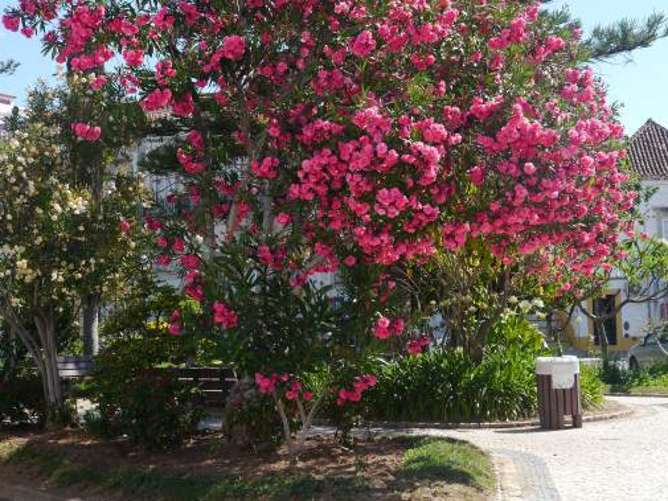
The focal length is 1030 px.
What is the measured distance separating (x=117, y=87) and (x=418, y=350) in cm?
442

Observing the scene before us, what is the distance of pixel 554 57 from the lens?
34.6 ft

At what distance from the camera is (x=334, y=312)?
972 cm

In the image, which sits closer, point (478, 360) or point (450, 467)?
point (450, 467)

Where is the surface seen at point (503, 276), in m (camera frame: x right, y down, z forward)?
(2.68, 0.42, 16.45)

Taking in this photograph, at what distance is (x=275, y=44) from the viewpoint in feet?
34.1

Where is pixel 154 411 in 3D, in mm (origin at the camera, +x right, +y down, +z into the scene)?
(-1924, 1725, 11039)

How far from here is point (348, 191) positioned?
933cm

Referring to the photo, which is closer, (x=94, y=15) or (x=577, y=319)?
(x=94, y=15)

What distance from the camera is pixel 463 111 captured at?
962 cm

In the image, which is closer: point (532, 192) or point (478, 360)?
point (532, 192)

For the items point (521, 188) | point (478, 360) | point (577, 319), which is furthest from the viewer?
point (577, 319)

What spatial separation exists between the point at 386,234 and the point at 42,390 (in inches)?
262

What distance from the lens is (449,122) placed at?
30.7 feet

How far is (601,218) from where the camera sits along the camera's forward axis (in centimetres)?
1019

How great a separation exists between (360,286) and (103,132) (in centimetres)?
424

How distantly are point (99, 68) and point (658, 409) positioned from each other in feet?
34.1

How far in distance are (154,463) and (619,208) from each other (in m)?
5.54

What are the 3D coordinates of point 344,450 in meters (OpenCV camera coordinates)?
(0.11, 2.10, 10.92)

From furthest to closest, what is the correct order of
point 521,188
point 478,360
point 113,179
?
point 478,360 > point 113,179 > point 521,188

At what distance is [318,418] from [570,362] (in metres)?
3.46

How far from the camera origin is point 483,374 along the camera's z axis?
584 inches

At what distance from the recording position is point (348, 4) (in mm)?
9911
